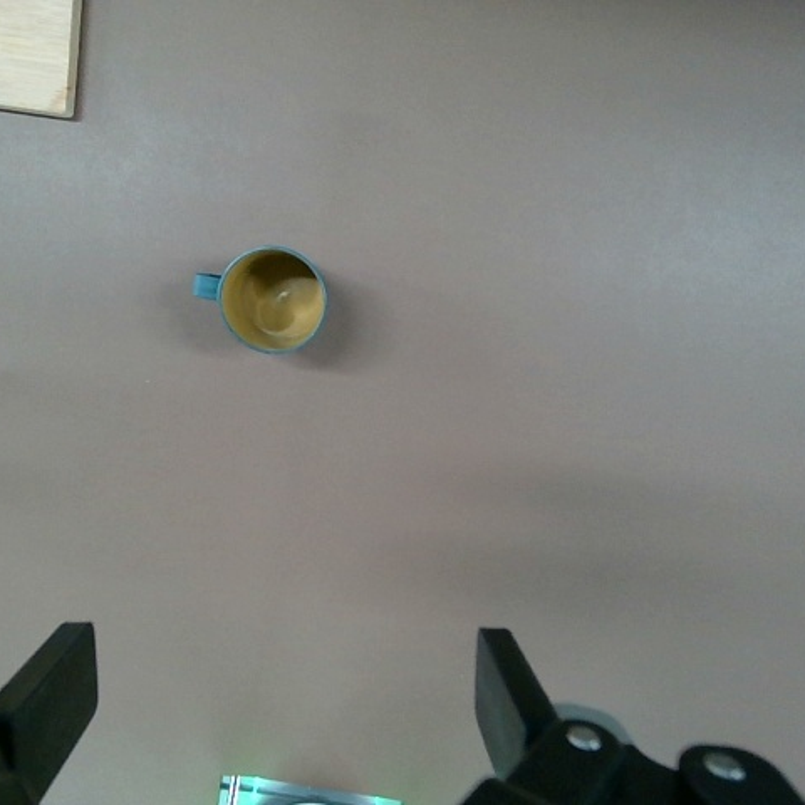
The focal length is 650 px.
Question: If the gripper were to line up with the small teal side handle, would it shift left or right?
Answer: left

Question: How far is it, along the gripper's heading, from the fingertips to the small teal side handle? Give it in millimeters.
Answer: 360

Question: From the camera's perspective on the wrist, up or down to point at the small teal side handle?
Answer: up

